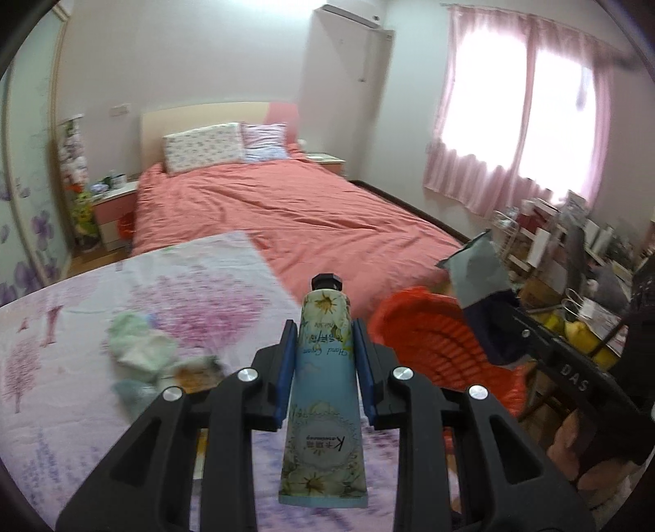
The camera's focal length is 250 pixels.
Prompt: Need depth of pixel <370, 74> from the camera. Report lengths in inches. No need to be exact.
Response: roughly 91 inches

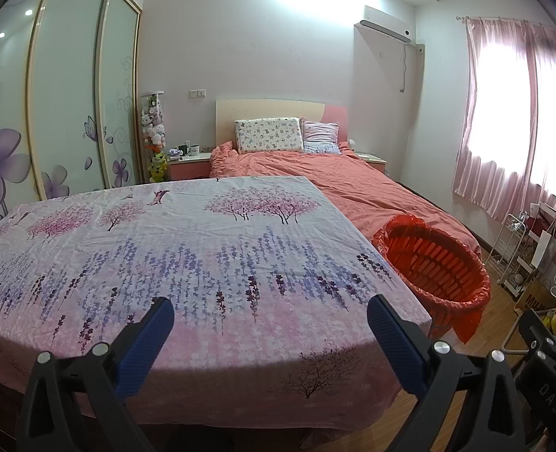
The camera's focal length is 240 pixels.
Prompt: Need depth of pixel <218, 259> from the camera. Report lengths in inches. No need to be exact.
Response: roughly 13 inches

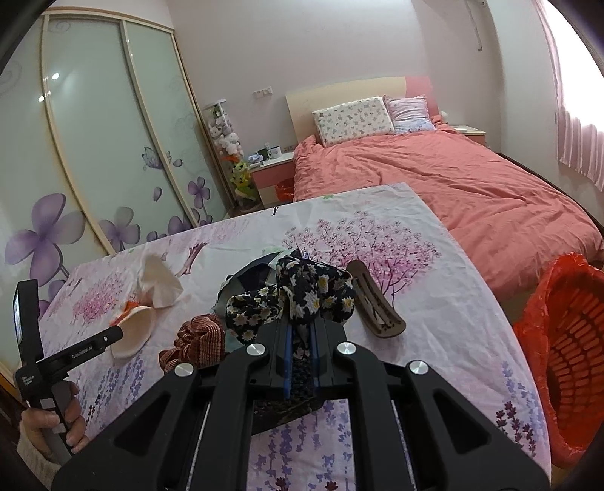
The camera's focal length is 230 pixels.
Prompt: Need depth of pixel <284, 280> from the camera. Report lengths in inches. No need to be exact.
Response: roughly 4 inches

